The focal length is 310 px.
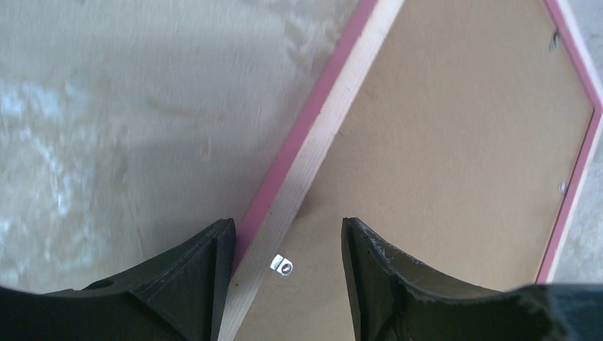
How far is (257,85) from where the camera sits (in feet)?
0.49

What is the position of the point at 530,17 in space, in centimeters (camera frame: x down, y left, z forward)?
(-13.8, -19.9, 26.7)

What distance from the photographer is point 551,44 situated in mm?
292

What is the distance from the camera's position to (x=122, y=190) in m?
0.12

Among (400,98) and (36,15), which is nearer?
(36,15)

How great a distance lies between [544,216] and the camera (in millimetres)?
321

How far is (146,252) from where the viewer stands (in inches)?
5.20

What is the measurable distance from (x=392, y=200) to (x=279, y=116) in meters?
0.10

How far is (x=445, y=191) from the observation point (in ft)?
0.75

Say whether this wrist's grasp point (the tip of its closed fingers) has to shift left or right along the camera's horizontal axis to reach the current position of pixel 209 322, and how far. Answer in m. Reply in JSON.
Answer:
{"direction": "left", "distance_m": 0.026}

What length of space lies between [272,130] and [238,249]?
6.1 cm

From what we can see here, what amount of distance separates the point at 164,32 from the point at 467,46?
207 mm

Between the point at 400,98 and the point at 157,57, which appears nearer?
the point at 157,57

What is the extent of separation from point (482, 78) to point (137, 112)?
24.2 cm

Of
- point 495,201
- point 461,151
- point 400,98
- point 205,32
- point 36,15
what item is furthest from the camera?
point 495,201

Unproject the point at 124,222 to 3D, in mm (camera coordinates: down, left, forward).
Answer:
(21, 76, 127)

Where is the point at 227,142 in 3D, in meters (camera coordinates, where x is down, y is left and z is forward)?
(-0.015, 0.038, 0.146)

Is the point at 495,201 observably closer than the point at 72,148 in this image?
No

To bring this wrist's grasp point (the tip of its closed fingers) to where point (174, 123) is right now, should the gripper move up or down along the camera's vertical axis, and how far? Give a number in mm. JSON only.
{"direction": "up", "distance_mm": 47}

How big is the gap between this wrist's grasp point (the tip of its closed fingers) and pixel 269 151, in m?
0.04

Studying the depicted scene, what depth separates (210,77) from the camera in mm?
139

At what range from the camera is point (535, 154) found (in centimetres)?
29.7

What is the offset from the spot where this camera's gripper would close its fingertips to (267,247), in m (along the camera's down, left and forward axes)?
(0.012, 0.012, 0.005)

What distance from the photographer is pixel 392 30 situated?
0.19m

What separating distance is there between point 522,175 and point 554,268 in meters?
0.14

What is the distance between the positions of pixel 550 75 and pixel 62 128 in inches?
15.25

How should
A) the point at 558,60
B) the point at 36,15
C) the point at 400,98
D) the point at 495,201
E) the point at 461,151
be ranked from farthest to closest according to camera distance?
the point at 558,60
the point at 495,201
the point at 461,151
the point at 400,98
the point at 36,15
